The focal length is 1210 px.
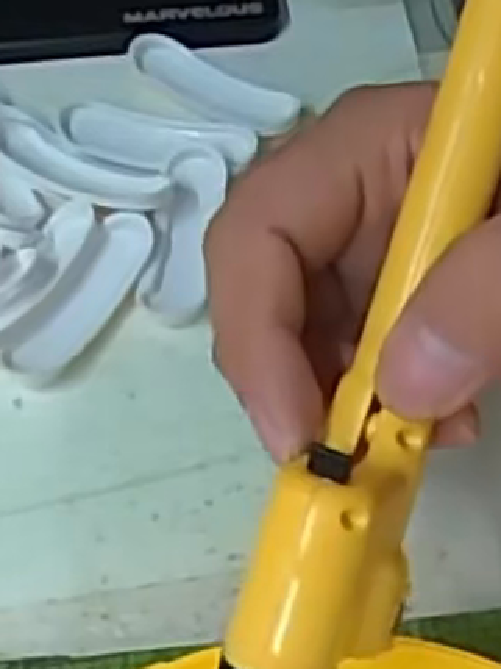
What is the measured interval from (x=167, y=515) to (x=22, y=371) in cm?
6.6

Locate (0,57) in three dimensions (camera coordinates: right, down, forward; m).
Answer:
(-0.096, -0.106, 0.465)

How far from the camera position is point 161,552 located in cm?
34.5

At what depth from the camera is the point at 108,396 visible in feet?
1.233

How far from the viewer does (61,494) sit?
35.6cm

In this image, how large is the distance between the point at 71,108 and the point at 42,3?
0.194 feet

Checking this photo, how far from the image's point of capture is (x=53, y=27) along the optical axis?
46.3 centimetres

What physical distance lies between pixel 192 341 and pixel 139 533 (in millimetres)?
69

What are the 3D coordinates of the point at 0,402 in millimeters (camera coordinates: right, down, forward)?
(-78, 21, 377)

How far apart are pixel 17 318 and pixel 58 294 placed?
0.053 ft

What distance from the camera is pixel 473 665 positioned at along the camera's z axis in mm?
278

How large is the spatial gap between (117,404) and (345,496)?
176 millimetres

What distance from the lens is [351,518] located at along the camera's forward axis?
0.208 metres

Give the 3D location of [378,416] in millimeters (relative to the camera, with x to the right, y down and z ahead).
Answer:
(24, 15, 229)

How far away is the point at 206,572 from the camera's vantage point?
0.341 m

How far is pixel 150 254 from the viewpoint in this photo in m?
0.401

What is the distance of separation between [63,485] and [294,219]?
0.155m

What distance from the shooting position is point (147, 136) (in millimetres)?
435
